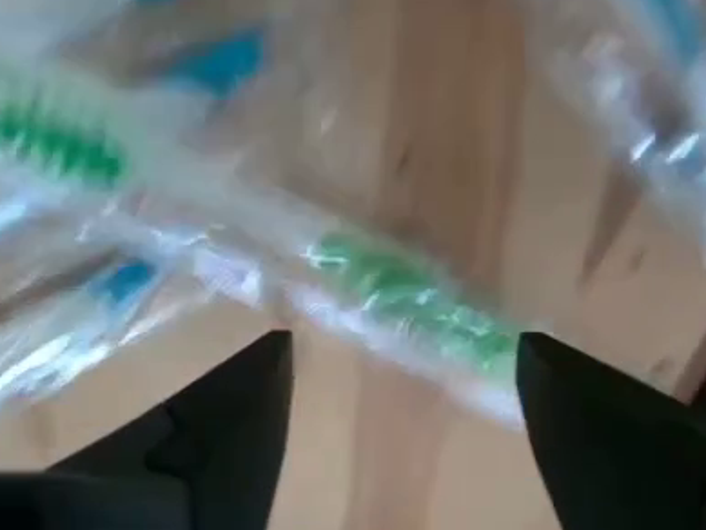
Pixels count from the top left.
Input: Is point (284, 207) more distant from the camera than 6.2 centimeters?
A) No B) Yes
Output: B
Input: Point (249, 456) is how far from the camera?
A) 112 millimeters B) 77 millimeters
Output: B
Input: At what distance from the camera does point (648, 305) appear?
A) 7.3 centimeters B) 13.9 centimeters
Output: B
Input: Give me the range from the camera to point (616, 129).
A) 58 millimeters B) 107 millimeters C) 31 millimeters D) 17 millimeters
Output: B
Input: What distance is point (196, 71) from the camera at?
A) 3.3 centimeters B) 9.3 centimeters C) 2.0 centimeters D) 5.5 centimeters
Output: B
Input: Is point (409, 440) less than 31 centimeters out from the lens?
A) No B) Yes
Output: B
